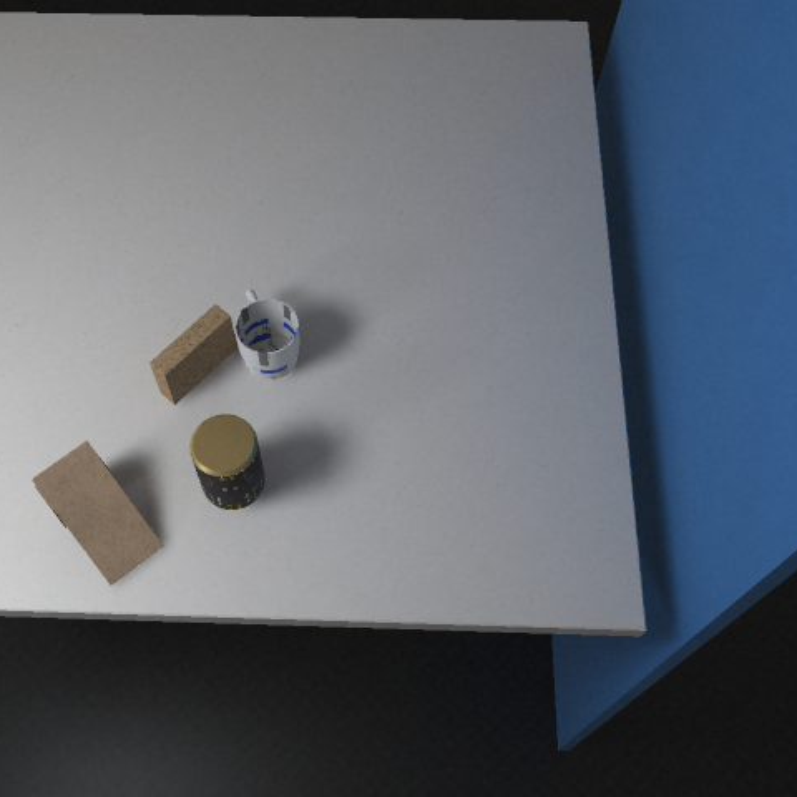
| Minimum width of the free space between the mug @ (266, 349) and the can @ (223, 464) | 97 mm |
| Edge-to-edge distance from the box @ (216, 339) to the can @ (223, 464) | 88 mm |
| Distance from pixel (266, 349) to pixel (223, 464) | 227 mm |
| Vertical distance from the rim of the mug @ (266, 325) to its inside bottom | 70 mm |
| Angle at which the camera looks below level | 63 deg |
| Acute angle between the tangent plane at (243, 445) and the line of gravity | 89 deg |
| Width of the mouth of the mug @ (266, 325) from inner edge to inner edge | 72 mm |
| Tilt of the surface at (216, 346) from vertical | 0 deg |
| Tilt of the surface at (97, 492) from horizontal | 34 deg |
